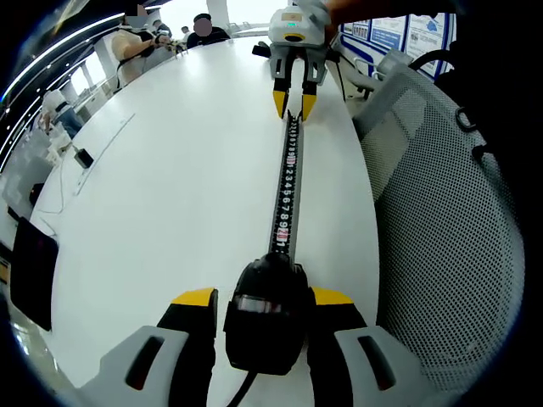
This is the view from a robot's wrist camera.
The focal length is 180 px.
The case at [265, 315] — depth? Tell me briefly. 7.4 cm, roughly.
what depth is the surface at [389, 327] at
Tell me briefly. It's roughly 13.8 cm from the lens.
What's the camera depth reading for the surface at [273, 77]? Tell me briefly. About 23.4 cm.
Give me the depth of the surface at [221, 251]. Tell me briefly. About 18.9 cm from the camera.
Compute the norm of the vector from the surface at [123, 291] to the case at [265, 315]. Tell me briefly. ~21.3 cm
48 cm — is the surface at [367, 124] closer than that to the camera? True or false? True
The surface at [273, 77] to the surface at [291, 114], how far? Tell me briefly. roughly 8.5 cm
